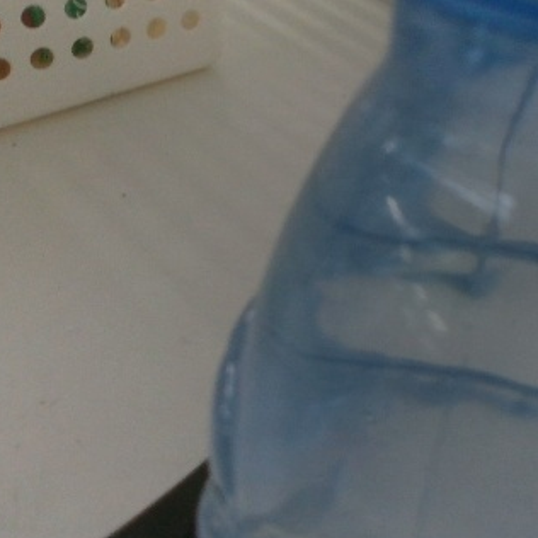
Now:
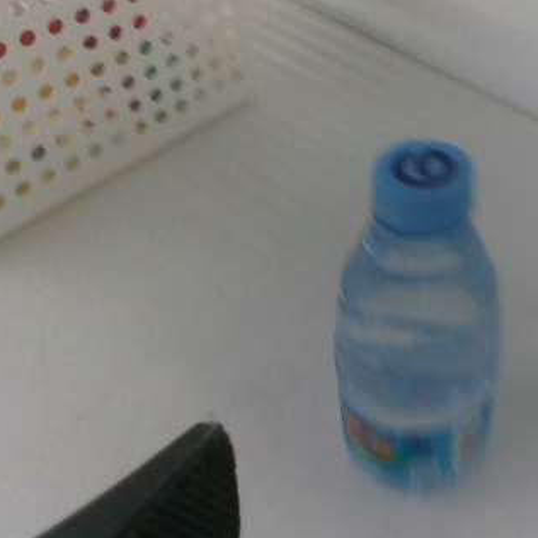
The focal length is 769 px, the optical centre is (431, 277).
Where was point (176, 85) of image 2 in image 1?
[73, 8]
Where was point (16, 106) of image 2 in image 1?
out of view
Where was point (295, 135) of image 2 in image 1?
[266, 123]
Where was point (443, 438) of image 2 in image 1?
out of view
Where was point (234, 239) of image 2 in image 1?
[105, 276]
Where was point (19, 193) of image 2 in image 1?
out of view
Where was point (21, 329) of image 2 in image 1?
out of view
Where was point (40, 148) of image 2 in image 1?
out of view
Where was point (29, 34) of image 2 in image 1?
out of view
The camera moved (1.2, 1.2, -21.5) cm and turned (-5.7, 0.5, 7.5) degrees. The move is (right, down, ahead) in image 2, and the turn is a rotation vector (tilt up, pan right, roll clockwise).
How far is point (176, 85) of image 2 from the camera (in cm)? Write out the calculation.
Same point in image 1: (73, 8)
Lens distortion: small
Without the rotation = (73, 8) rotated by (5.7, -0.5, -7.5) degrees = (12, -30)
Parallax in x = 12 - 176 = -164 px
Pixels from centre = 12 - 431 = -419 px
Depth = (focal length * move right - pixels from centre * move ahead) / parallax = (769 * 1.2 - (-419) * (-21.5)) / (-164) = (922.8 - 9008.5) / (-164) = -8085.7 / (-164) = 49.3 cm
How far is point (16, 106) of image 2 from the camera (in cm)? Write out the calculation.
Same point in image 1: out of view, so can't triangulate
Estimated depth: about 41.2 cm
